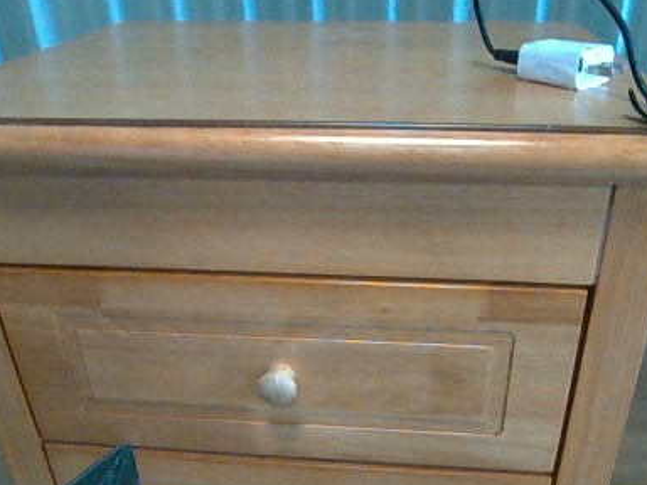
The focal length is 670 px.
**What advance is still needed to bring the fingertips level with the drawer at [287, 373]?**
275 mm.

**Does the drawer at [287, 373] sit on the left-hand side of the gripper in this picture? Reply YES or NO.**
YES.

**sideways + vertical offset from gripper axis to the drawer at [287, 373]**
47 mm to the left, 178 mm down.

